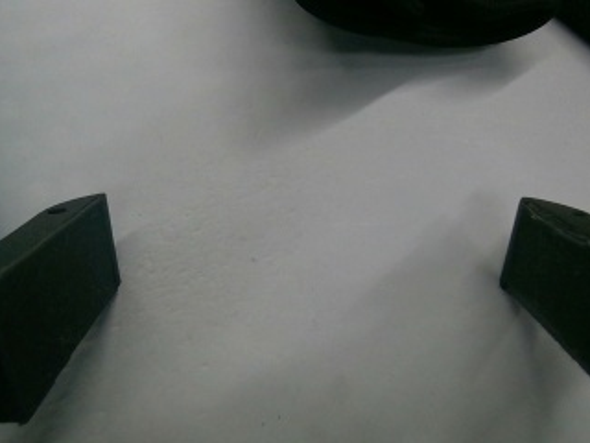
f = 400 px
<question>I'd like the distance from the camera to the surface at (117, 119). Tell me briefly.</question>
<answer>About 114mm from the camera.</answer>
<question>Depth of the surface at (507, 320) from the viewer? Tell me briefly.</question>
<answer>96mm, roughly.</answer>
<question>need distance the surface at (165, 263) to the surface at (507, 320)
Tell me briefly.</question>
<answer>Roughly 84mm.</answer>
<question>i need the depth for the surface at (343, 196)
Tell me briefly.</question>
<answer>Somewhere near 107mm.</answer>
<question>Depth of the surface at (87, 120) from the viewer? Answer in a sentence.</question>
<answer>It's roughly 113mm from the lens.</answer>
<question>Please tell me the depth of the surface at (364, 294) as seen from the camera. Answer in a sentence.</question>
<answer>It's roughly 97mm from the lens.</answer>
